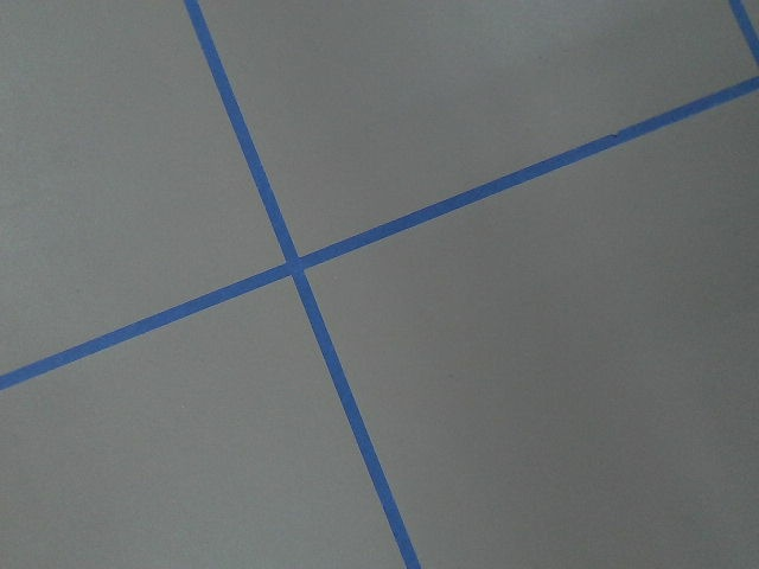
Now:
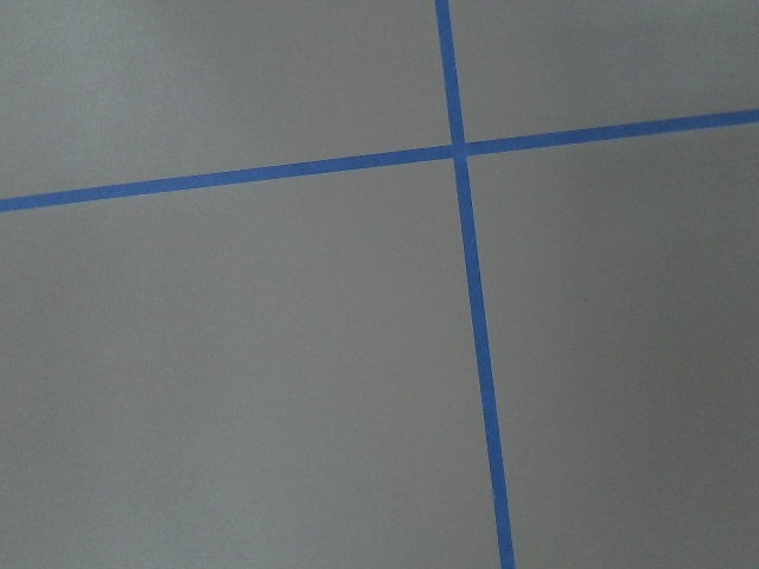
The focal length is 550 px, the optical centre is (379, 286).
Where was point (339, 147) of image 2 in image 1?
[177, 294]
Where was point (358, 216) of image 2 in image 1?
[214, 357]
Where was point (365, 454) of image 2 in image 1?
out of view
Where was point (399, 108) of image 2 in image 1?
[225, 241]
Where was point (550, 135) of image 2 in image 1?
[377, 229]
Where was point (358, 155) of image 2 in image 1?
[198, 297]
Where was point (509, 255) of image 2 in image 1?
[370, 354]
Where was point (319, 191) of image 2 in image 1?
[168, 343]
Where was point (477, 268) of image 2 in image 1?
[343, 375]
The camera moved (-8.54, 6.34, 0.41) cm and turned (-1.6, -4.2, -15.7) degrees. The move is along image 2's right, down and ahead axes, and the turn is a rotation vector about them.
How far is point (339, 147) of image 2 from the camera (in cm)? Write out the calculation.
Same point in image 1: (177, 294)
Lens distortion: small
Corrected for the turn = (177, 294) rotated by (1.6, 4.2, 15.7) degrees = (228, 230)
Parallax in x = 228 − 339 = -111 px
Pixels from centre = 228 − 379 = -151 px
Depth = (focal length × move right − pixels from centre × move ahead) / parallax = (550 × (-8.54) − (-151) × 0.41) / (-111) = (-4697 − (-61.91)) / (-111) = -4635.09 / (-111) = 41.8 cm
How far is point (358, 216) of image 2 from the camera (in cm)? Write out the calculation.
Same point in image 1: (214, 357)
Lens distortion: small
Corrected for the turn = (214, 357) rotated by (1.6, 4.2, 15.7) degrees = (246, 300)
Parallax in x = 246 − 358 = -112 px
Pixels from centre = 246 − 379 = -133 px
Depth = (focal length × move right − pixels from centre × move ahead) / parallax = (550 × (-8.54) − (-133) × 0.41) / (-112) = (-4697 − (-54.53)) / (-112) = -4642.47 / (-112) = 41.5 cm
